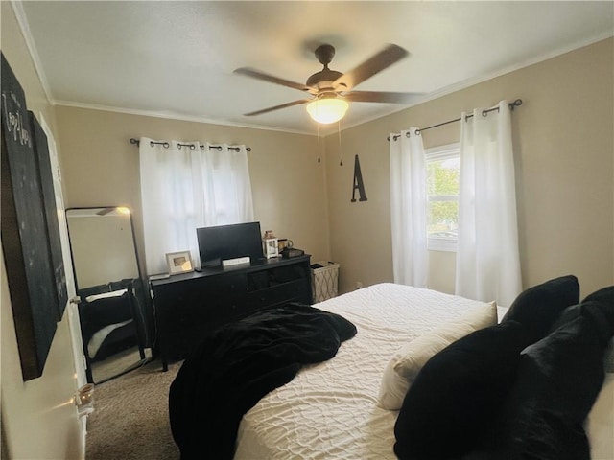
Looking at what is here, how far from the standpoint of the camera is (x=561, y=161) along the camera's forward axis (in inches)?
93.4

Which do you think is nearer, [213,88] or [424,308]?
[424,308]

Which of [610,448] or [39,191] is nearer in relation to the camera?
[610,448]

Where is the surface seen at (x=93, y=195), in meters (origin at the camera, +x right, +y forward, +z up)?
(-2.06, 2.90, 0.34)

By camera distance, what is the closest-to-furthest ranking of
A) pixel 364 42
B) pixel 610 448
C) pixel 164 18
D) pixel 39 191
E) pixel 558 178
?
pixel 610 448 → pixel 39 191 → pixel 164 18 → pixel 364 42 → pixel 558 178

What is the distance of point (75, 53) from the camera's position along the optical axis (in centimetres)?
195

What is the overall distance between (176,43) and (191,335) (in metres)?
2.46

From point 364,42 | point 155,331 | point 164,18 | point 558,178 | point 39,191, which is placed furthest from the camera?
point 155,331

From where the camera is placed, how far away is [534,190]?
254 centimetres

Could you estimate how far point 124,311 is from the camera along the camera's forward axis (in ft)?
9.58

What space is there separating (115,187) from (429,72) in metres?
3.12

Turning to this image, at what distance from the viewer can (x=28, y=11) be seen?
4.99ft

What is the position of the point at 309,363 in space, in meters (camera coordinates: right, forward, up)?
(0.01, 1.56, -0.70)

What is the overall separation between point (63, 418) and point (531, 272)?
11.0 ft

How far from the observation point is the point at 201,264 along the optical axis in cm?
329

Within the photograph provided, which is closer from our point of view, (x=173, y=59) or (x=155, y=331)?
(x=173, y=59)

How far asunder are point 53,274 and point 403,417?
4.68 ft

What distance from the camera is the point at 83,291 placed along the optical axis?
2.71m

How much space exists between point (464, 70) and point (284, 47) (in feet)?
5.26

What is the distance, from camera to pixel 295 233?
4332 mm

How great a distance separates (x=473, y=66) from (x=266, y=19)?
1807 mm

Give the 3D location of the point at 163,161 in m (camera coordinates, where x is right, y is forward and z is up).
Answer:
(-1.54, 3.21, 0.73)

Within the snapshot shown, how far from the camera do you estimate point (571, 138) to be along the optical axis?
7.59 feet
